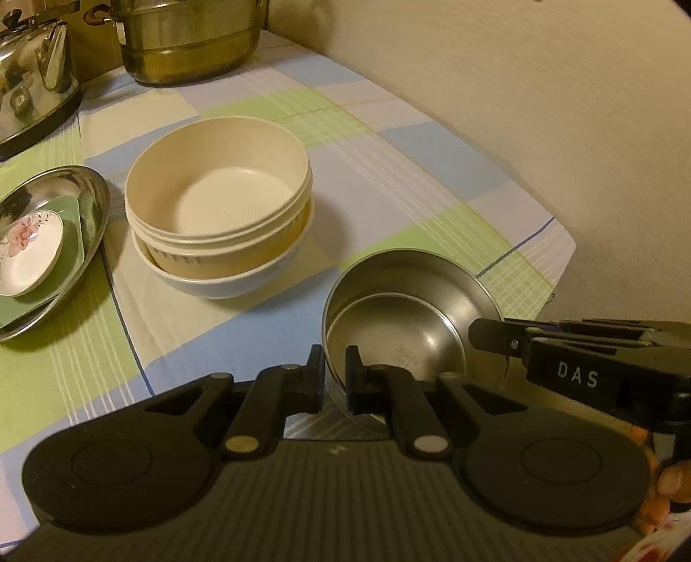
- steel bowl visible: Yes.
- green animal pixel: No green animal in view.
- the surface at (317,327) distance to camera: 0.23 m.
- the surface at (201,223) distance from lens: 0.22 m.
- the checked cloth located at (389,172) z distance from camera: 0.34 m.
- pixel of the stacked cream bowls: (220,202)
